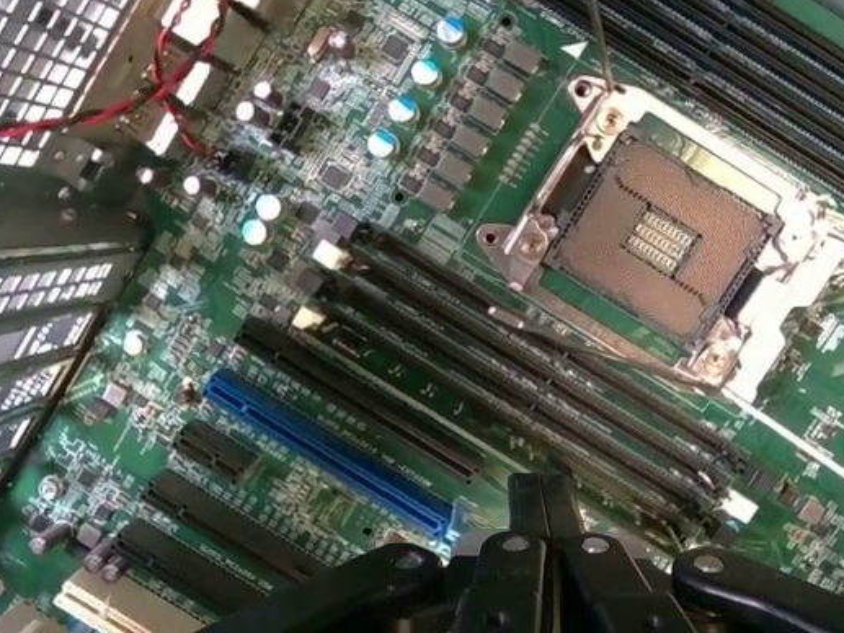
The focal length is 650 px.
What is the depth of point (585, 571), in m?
0.099
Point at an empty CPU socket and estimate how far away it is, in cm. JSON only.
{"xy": [660, 232], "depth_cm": 21.0}
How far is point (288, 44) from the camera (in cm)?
20.9
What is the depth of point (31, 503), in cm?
21.9
